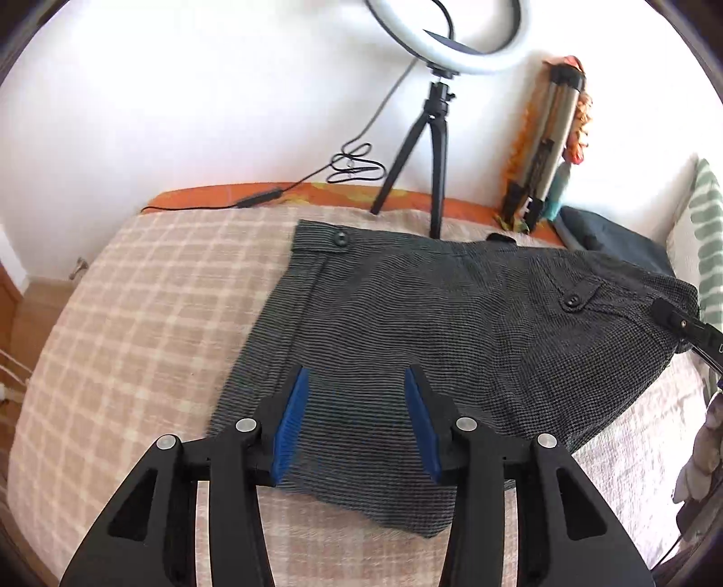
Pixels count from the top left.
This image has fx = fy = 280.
The beige plaid cover at column 135, row 316 — depth? Measure in centimetres.
Answer: roughly 22.5 cm
In this picture, how far from the camera is pixel column 336, row 503? Measure in centimetres.
Answer: roughly 12.8 cm
Not the pixel distance, the real one: how far is pixel column 372, row 174 from the beige plaid cover at column 135, row 316? Measure in centimetres.
Answer: roughly 33.9 cm
